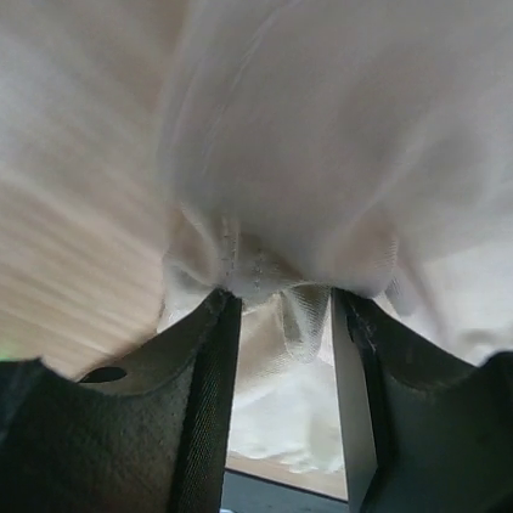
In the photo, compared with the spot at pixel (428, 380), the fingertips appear higher.
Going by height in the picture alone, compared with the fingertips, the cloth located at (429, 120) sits higher.
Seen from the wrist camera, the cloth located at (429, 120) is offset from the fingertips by 32 millimeters right.
